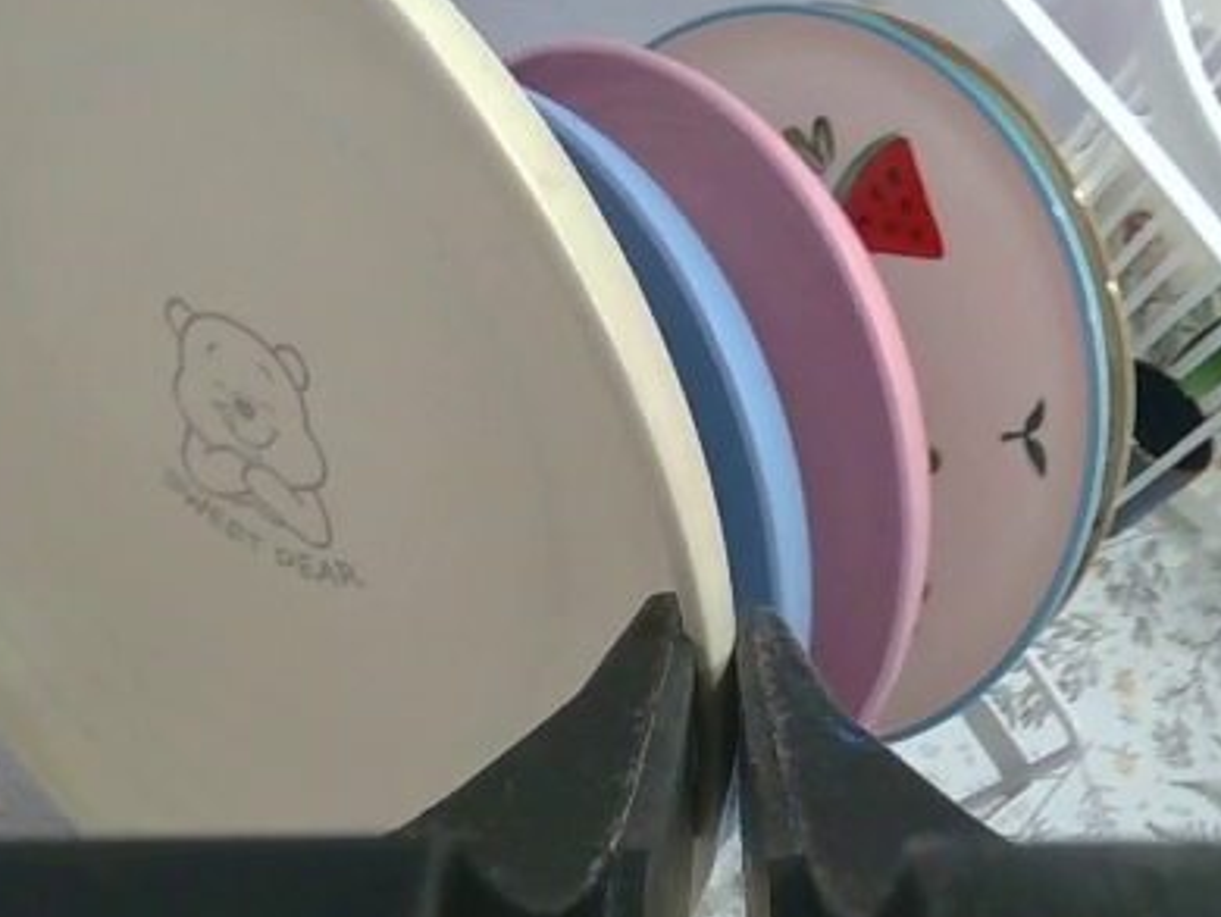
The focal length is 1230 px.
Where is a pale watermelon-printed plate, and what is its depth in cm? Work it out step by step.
Location: (956, 208)
Edges: (827, 8), (1030, 636)
Size in pixels = sqrt((1030 - 827)**2 + (636 - 8)**2) = 660 px
Actual size ~ 16.4 cm
Depth = focal length * actual size / size in pixels = 1230 * 16.4 / 660 = 30.6 cm
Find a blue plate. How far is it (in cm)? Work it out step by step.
Location: (721, 364)
Edges: (612, 143), (809, 620)
Size in pixels = sqrt((809 - 612)**2 + (620 - 143)**2) = 516 px
Actual size ~ 10.1 cm
Depth = focal length * actual size / size in pixels = 1230 * 10.1 / 516 = 24.1 cm
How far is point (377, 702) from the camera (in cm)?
20.7
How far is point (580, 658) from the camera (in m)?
0.178
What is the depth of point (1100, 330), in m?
0.276
